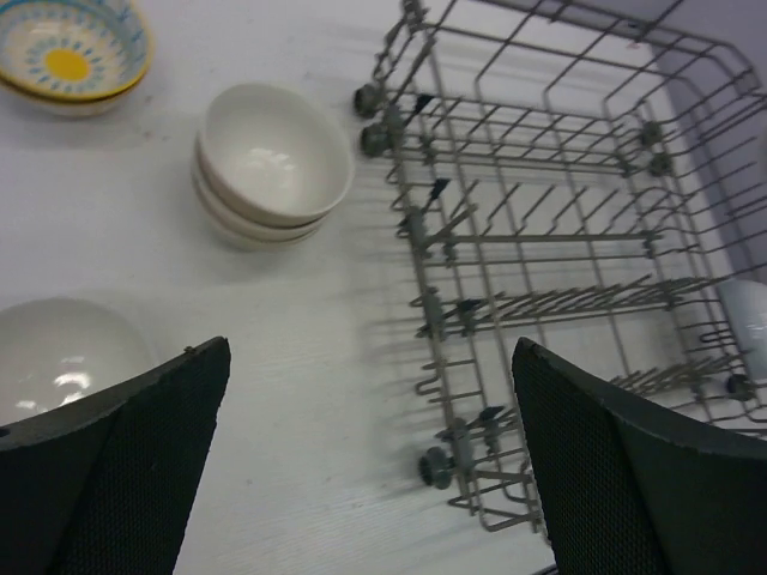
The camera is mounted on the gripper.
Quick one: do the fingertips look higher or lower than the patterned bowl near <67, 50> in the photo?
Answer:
Lower
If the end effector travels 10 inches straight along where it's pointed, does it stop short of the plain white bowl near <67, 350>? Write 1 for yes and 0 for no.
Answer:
0
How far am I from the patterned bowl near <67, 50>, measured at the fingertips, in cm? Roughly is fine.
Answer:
41 centimetres
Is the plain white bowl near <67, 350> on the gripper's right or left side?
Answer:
Left
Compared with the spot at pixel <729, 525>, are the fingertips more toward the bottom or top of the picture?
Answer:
Top
